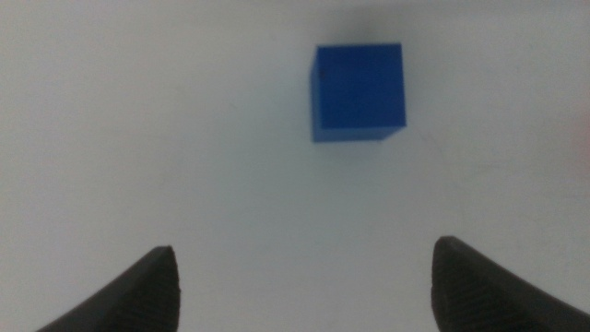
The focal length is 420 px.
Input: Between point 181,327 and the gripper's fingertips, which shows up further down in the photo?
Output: Point 181,327 is further down in the photo.
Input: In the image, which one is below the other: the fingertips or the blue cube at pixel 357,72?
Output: In the image, the fingertips are below the blue cube at pixel 357,72.
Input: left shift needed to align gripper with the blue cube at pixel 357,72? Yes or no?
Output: No
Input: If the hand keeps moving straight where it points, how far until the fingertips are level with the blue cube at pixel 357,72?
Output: Still 5.8 in.
